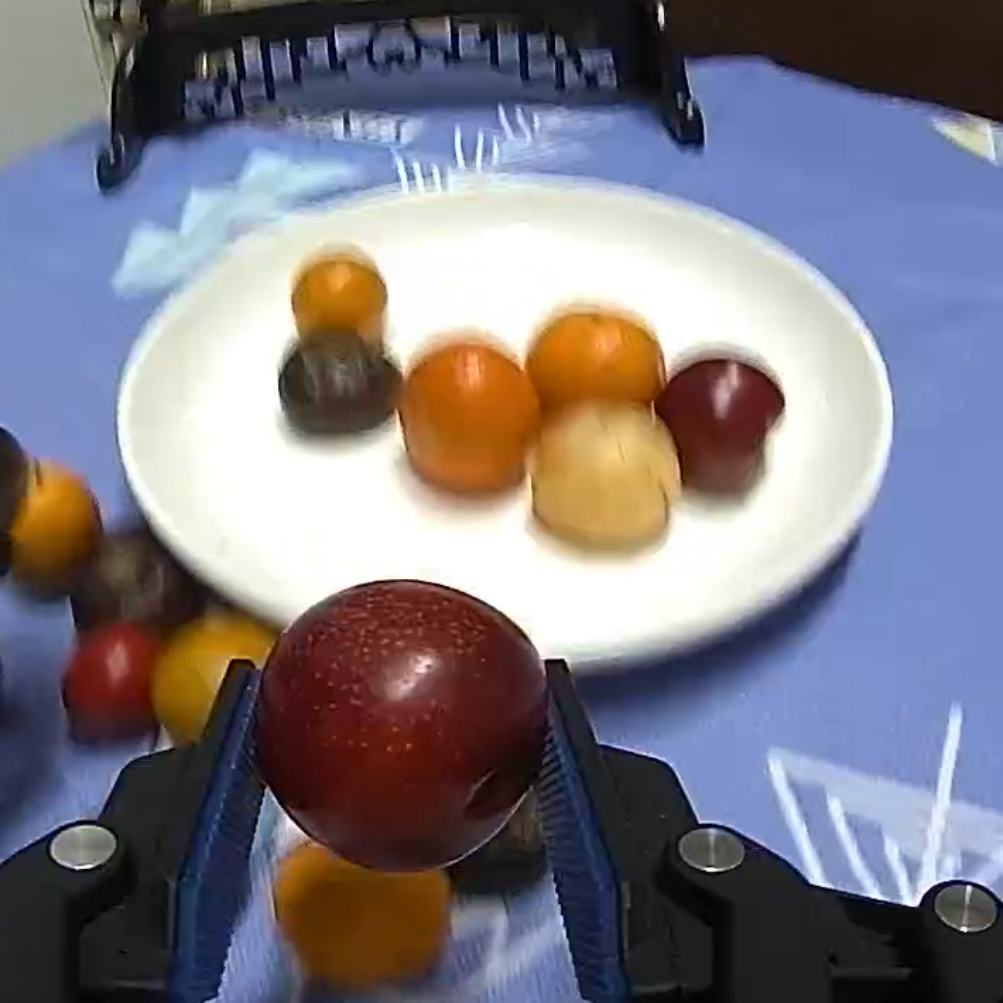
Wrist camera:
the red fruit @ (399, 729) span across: 4 cm
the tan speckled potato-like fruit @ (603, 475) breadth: 4 cm
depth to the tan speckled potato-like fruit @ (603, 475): 23 cm
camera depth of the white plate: 27 cm
